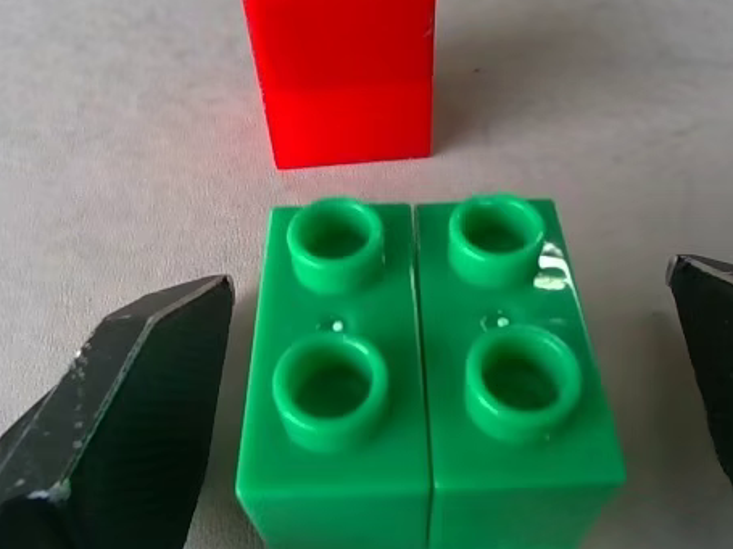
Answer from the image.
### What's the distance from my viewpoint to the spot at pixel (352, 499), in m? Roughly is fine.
about 0.06 m

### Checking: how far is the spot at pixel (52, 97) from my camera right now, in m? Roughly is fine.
about 0.15 m

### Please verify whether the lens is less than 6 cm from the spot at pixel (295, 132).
no

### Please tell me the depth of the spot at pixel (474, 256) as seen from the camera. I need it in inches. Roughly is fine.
about 3 in

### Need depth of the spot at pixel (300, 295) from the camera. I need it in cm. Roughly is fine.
about 8 cm

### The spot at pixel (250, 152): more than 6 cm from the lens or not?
yes

